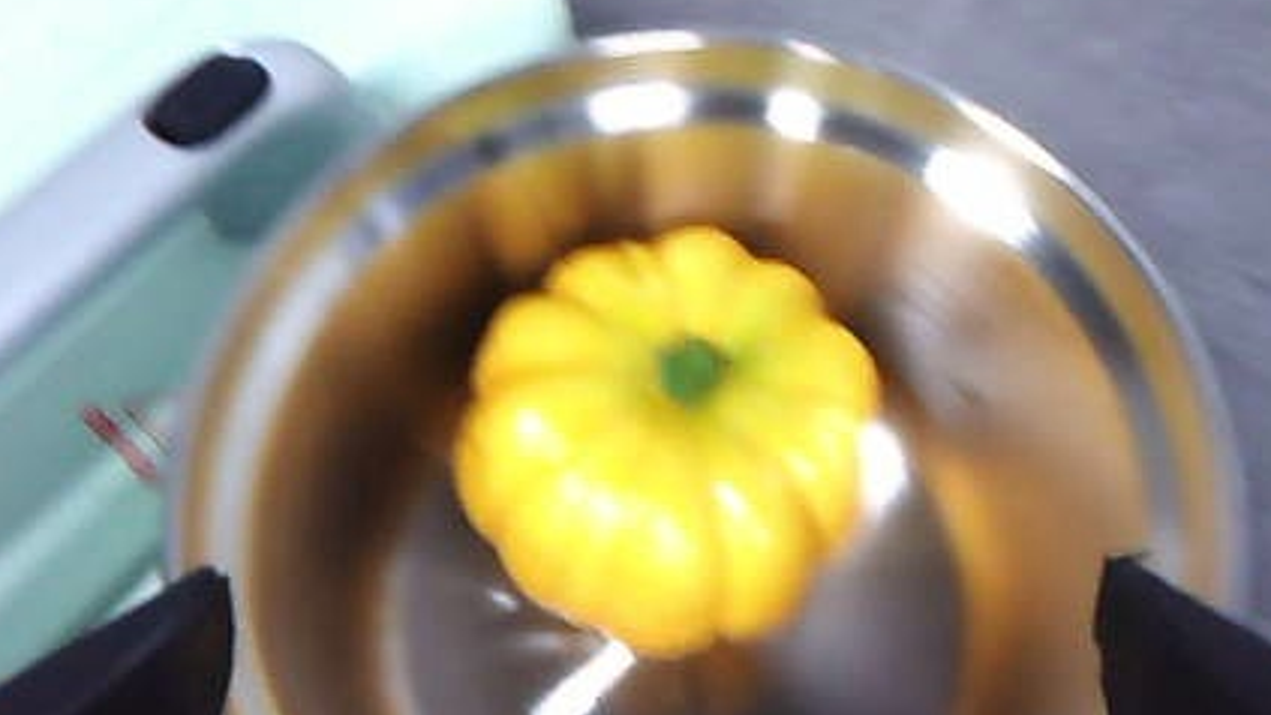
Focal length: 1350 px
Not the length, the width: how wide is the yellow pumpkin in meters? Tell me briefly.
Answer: Looks like 0.075 m.
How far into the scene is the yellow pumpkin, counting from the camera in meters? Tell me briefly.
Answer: Estimated at 0.241 m.
